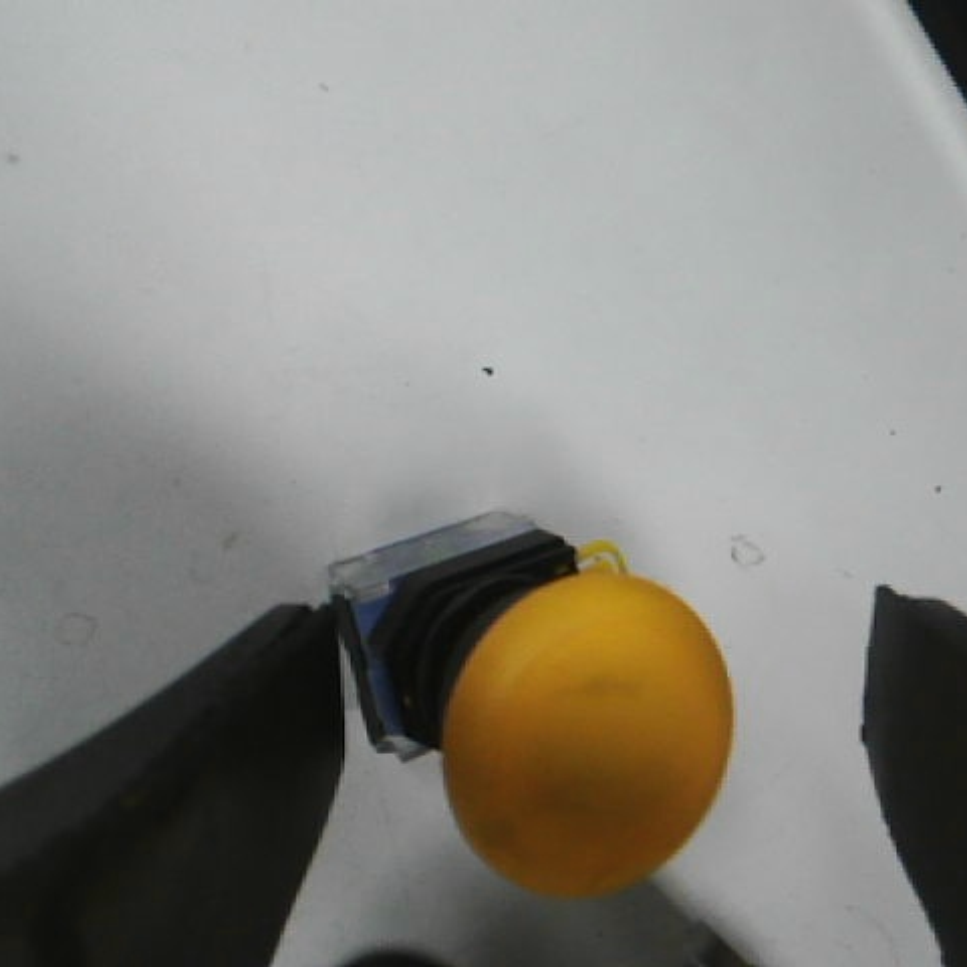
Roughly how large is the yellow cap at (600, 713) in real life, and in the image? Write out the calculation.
Physical size ≈ 3.8 cm
Edges: (502, 871), (674, 596)
Size in pixels = √((674 - 502)² + (871 - 596)²) = 324 px
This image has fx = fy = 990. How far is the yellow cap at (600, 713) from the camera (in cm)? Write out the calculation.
Depth = focal length × physical size / size in pixels = 990 × 3.8 / 324 = 11.6 cm
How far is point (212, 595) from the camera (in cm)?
16.8
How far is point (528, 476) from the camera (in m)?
0.19
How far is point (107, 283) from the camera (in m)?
0.16
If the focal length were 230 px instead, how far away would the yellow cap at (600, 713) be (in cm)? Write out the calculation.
Depth = focal length × physical size / size in pixels = 230 × 3.8 / 324 = 2.7 cm
